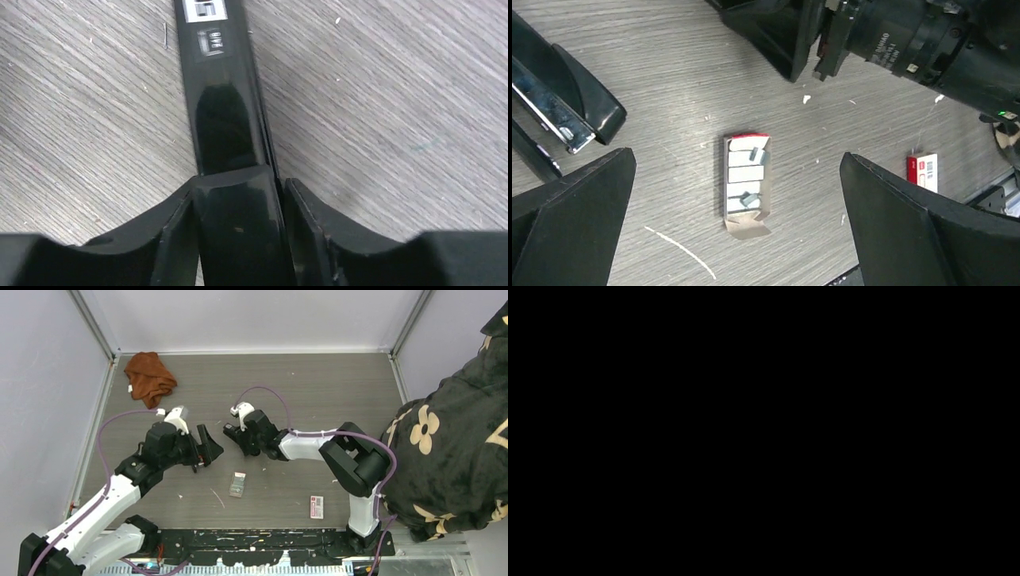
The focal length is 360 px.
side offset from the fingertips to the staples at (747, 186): right by 7 millimeters
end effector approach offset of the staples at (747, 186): 65 millimeters
